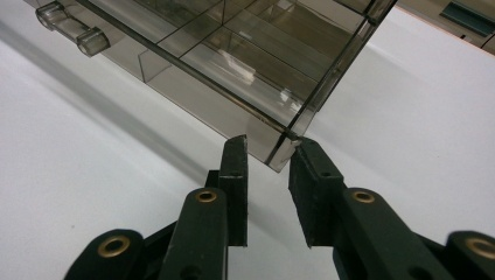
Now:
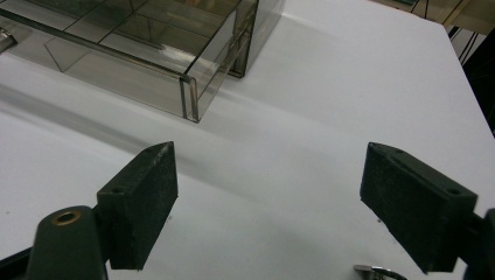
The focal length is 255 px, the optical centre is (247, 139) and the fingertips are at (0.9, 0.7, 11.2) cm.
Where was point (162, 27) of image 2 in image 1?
[240, 40]
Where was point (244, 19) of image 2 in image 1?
[344, 60]
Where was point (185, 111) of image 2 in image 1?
[270, 159]
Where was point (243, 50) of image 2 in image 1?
[330, 89]
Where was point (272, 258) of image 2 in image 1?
out of view
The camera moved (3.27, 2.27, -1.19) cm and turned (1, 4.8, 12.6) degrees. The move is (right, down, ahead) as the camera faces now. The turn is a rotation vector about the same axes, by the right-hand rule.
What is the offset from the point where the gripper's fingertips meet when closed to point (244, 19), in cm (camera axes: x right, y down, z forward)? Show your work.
Match in image 1: (344, 60)
Lens distortion: small
Without the rotation = (344, 60) rotated by (-1, -4.8, -12.6) degrees = (302, 50)
Disparity in x = 302 - 244 = 58 px
Pixels from centre = 302 - 247 = 55 px
Depth = (focal length · move right - pixels from centre · move ahead) / disparity = (255 · 3.27 - 55 · (-1.19)) / 58 = (833.85 - (-65.45)) / 58 = 899.3 / 58 = 15.5 cm
Right of the camera = (x - centre x) · depth / focal length = (244 - 247) · 15.5 / 255 = -0.2 cm
Down from the camera = (y - centre y) · depth / focal length = (19 - 139) · 15.5 / 255 = -7.3 cm
Offset = (right, down, depth) - fingertips = (-0.2, -7.3, 15.5) - (0.9, 0.7, 11.2) = (-1.1, -8.0, 4.3) cm
Between the fingers? no
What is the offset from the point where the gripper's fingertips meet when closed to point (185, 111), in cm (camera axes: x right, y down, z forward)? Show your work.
Match in image 1: (270, 159)
Lens distortion: small
Without the rotation = (270, 159) rotated by (-1, -4.8, -12.6) degrees = (253, 160)
Disparity in x = 253 - 185 = 68 px
Pixels from centre = 253 - 247 = 6 px
Depth = (focal length · move right - pixels from centre · move ahead) / disparity = (255 · 3.27 - 6 · (-1.19)) / 68 = (833.85 - (-7.14)) / 68 = 840.99 / 68 = 12.4 cm
Right of the camera = (x - centre x) · depth / focal length = (185 - 247) · 12.4 / 255 = -3.0 cm
Down from the camera = (y - centre y) · depth / focal length = (111 - 139) · 12.4 / 255 = -1.4 cm
Offset = (right, down, depth) - fingertips = (-3.0, -1.4, 12.4) - (0.9, 0.7, 11.2) = (-3.9, -2.1, 1.2) cm
Between the fingers? no
